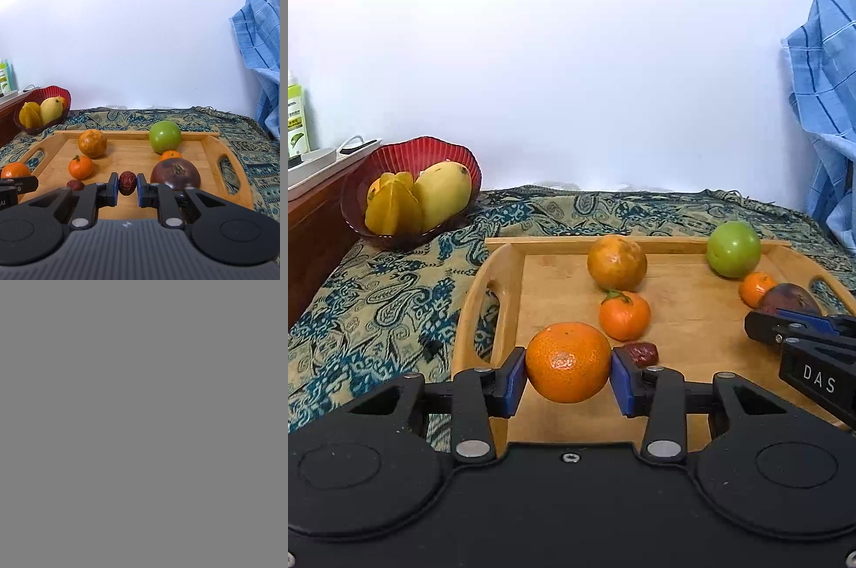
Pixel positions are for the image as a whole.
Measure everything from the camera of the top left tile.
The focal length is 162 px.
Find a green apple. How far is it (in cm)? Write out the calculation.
Pixel: (165, 136)
Edges: (149, 140), (180, 132)
Apparent span = √((180 - 149)² + (140 - 132)²) = 32 px
Actual span ≈ 5.6 cm
Distance = focal length × actual span / apparent span = 162 × 5.6 / 32 = 28.3 cm
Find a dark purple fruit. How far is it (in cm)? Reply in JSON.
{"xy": [175, 174], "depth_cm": 17.9}
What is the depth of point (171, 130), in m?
0.262
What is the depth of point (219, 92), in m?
0.562
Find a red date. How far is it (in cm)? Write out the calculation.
Pixel: (127, 183)
Edges: (127, 170), (127, 195)
Apparent span = 195 - 170 = 25 px
Actual span ≈ 2.1 cm
Distance = focal length × actual span / apparent span = 162 × 2.1 / 25 = 13.6 cm
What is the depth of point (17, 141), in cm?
42.9
